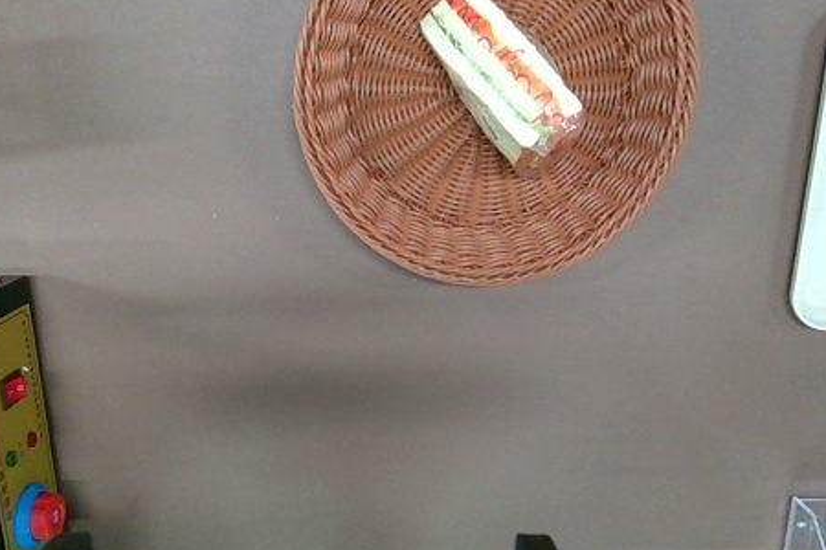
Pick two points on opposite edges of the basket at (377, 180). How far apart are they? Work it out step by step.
Actual size: about 29.2 cm
Opposite edges: (294, 77), (698, 77)
Size in the image = 698 - 294 = 404 px
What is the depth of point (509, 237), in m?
0.58
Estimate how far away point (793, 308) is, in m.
0.61
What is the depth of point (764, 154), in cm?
57.4
